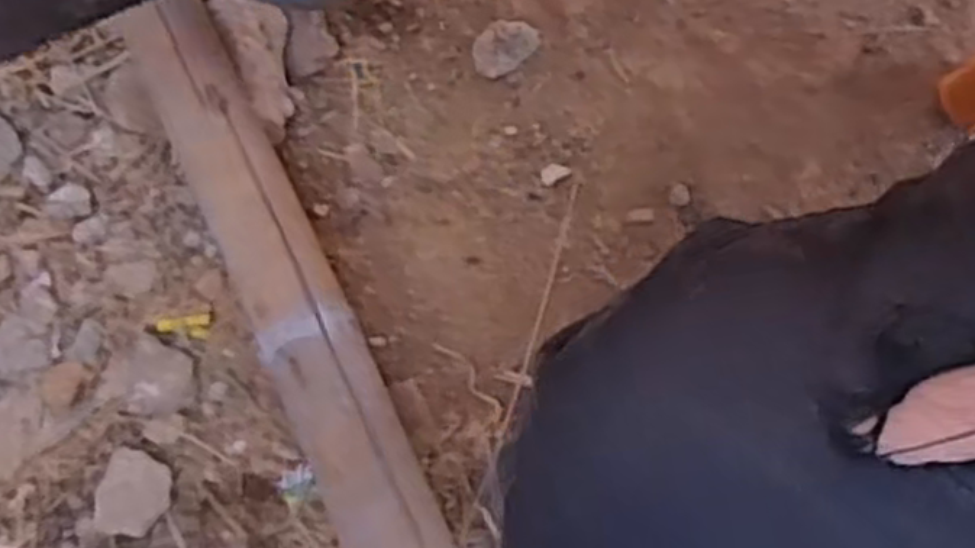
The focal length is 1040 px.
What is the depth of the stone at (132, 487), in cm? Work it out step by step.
Opposite edges: (131, 448), (131, 539)
Physical size ≈ 5.9 cm
Size in pixels = 539 - 448 = 91 px
Depth = focal length · physical size / size in pixels = 1040 · 5.9 / 91 = 67.4 cm
